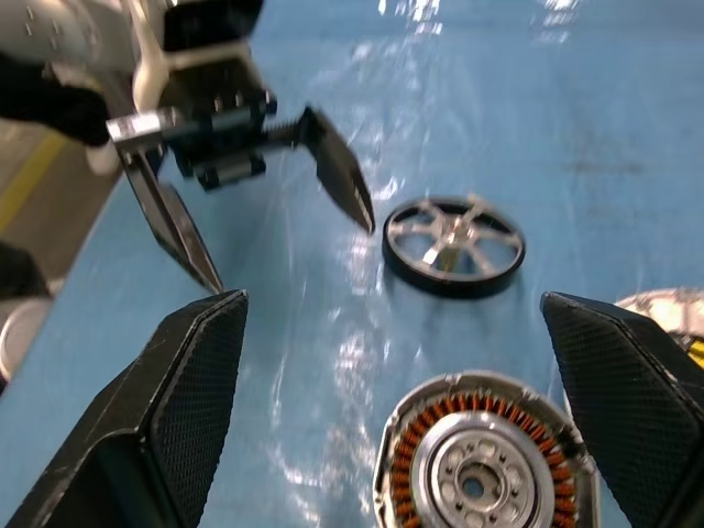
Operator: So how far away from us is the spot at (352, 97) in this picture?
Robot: Looks like 38.2 centimeters.
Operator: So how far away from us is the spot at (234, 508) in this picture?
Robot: Looks like 20.7 centimeters.
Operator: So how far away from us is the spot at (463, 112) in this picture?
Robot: Looks like 36.3 centimeters.
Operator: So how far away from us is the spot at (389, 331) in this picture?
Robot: Looks like 25.5 centimeters.
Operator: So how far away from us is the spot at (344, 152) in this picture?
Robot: Looks like 22.0 centimeters.
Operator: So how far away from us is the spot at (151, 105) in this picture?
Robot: Looks like 20.2 centimeters.
